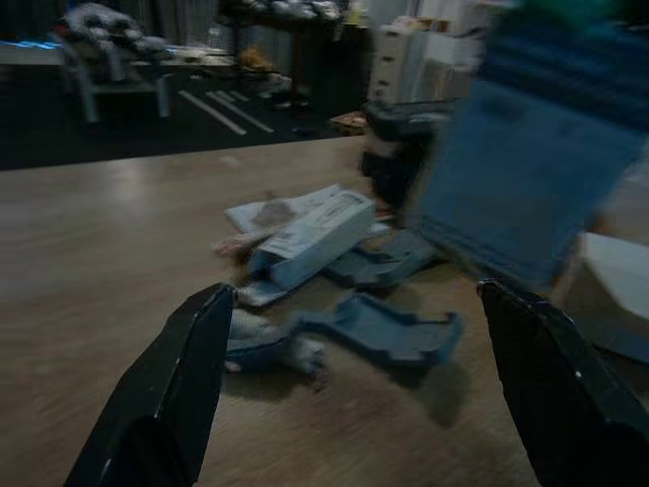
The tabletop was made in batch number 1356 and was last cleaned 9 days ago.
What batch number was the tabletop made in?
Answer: batch 1356
Compute the norm of the vector from the spot at pixel column 354, row 467 to the small crumpled scrap @ column 270, row 351.
Answer: approximately 78 mm
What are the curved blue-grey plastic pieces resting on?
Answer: a tan tabletop
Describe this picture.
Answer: A dim, blurry view between two black gripper fingers shows a tabletop with a small pale box, curved blue-grey plastic pieces and crumpled scraps, with a large blue object on the right and a cluttered room behind.
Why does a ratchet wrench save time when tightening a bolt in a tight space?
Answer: It lets you swing the handle back and forth without taking the wrench off the bolt.
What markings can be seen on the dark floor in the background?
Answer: There are pale straight stripes on the dark floor.
